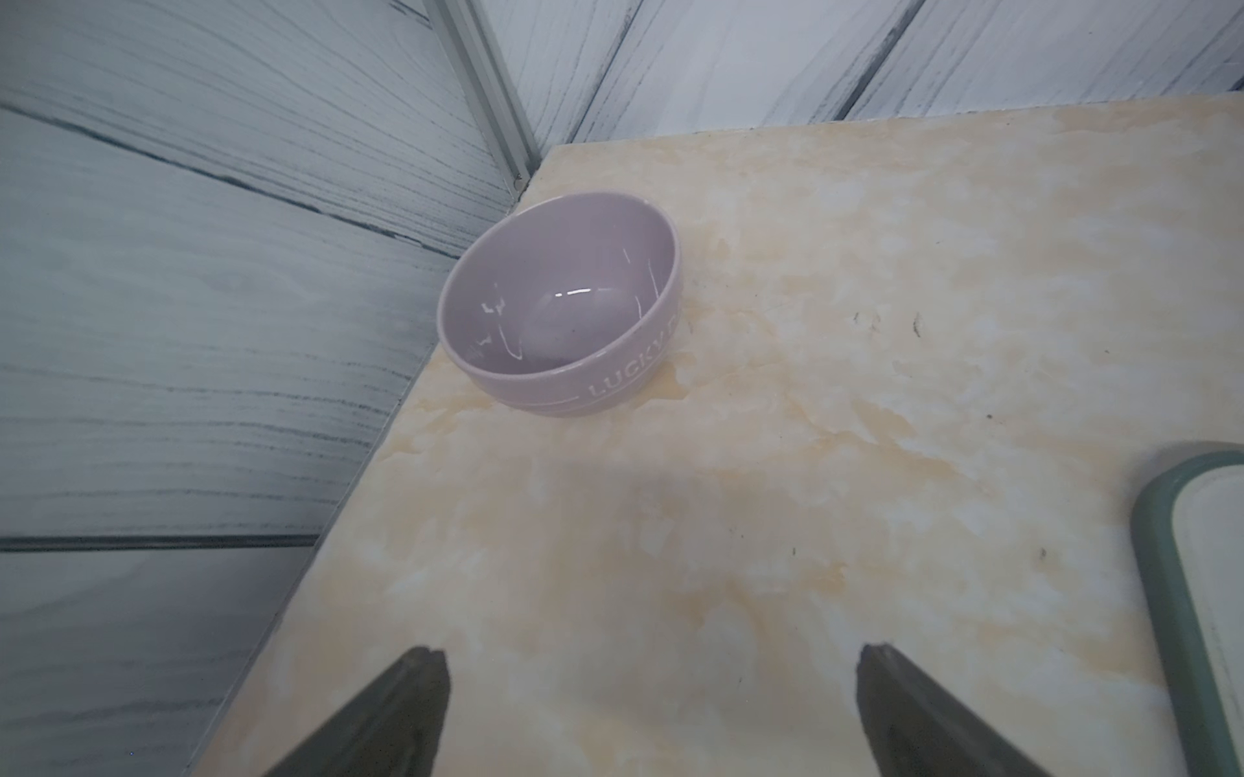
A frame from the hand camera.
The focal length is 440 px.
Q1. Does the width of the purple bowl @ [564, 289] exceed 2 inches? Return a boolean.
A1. True

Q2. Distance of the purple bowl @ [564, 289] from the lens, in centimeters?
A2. I'd estimate 25.0 centimeters.

